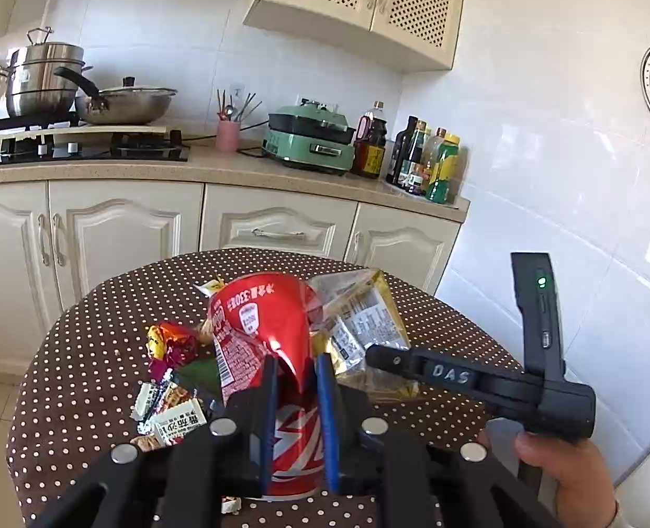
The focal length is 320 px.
1. I'd like the distance from the camera to the table run cream cabinets near (92, 242).
Looks like 0.642 metres.
2. I'd like the distance from the camera to the round table near (83, 352).
Looks like 0.221 metres.
3. I'd like the distance from the camera to the crushed red can near (262, 337).
Looks like 0.131 metres.
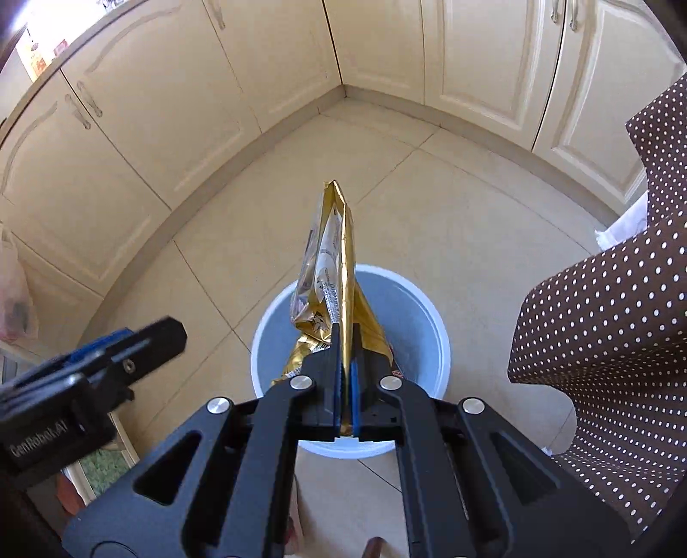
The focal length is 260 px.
4. I'd like the distance from the camera to the spot at pixel (564, 220).
Looks like 0.587 metres.
5. I'd like the distance from the camera to the spot at pixel (120, 266).
Looks like 0.669 metres.
6. I'd like the distance from the camera to the spot at pixel (319, 477).
Looks like 0.423 metres.
